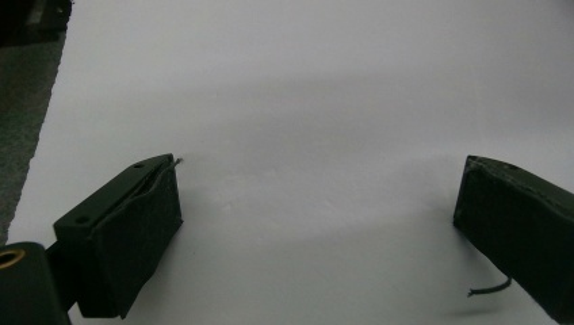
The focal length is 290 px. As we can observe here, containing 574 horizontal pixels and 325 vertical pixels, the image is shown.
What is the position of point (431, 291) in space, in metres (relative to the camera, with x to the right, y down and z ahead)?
(0.044, 0.039, 0.088)

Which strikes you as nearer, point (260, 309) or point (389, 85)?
point (260, 309)

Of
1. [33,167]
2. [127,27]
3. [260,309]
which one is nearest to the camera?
[260,309]

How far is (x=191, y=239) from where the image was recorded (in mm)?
87

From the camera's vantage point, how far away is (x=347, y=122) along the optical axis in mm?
114

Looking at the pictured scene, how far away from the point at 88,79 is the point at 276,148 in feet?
0.290

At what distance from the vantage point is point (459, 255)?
90 mm

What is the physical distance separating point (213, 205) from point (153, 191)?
3.0 cm

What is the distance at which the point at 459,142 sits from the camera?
11.0 centimetres

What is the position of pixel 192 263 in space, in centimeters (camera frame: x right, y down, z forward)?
(-2.7, 2.9, 8.5)

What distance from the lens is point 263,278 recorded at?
91 millimetres

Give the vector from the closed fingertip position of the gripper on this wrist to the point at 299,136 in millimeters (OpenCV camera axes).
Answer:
(-5, -12, 0)

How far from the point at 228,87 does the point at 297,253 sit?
0.072 m

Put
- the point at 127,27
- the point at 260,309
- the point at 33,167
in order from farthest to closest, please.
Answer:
the point at 127,27
the point at 33,167
the point at 260,309

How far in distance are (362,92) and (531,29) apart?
0.297 ft

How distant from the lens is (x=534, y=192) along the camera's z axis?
0.060 metres

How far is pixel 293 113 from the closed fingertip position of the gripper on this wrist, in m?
0.023

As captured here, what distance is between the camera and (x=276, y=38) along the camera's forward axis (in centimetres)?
13.4

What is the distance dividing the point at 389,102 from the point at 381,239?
0.055 m

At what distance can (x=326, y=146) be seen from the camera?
11.0 cm

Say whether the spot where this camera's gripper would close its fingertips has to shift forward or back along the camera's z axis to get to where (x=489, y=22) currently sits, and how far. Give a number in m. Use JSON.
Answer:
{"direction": "forward", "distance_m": 0.026}

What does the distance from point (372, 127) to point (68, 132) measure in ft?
0.390

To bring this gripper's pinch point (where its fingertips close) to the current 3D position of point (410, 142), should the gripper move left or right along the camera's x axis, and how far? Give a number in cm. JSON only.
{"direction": "right", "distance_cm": 3.7}

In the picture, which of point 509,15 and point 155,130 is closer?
point 155,130

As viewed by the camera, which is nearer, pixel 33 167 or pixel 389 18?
pixel 33 167

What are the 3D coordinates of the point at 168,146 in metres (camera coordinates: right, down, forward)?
(-0.045, -0.006, 0.111)

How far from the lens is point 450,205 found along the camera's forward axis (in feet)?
0.327
